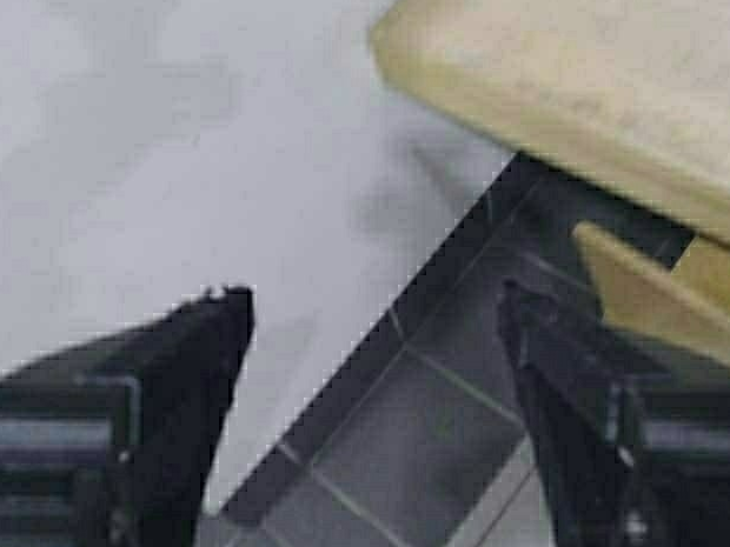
- The surface at (274, 195) and the surface at (628, 215): distance? Use a full sentence.
- The estimated distance from the surface at (628, 215) to the surface at (274, 195) is 0.76 meters.
- Depth reading at the surface at (390, 467)? Use a full sentence.
- The surface at (390, 467) appears at a camera distance of 1.23 meters.
- Which is nearer to us in this shot, the surface at (274, 195) or the surface at (628, 215)? Use a full sentence.
- Between the surface at (274, 195) and the surface at (628, 215), the lens is nearest to the surface at (274, 195).
